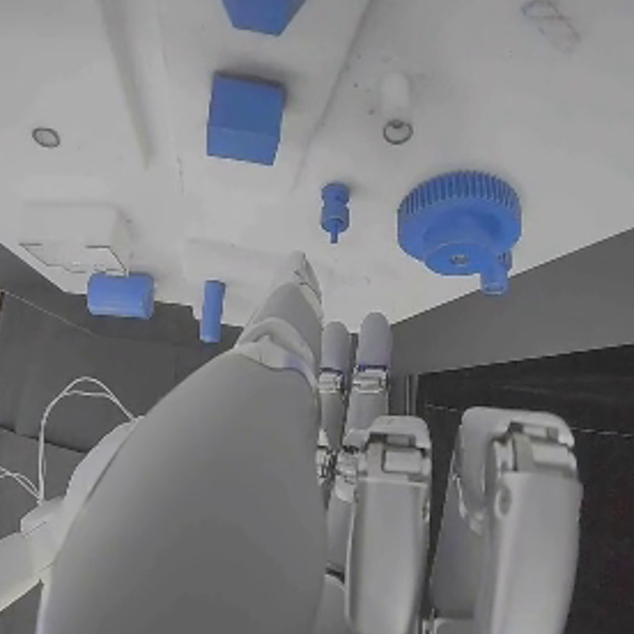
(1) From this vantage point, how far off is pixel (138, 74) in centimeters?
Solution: Approximately 8.4 cm
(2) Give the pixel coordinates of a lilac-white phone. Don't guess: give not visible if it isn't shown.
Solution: not visible
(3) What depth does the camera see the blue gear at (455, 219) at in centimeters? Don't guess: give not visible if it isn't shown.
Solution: Approximately 13.7 cm
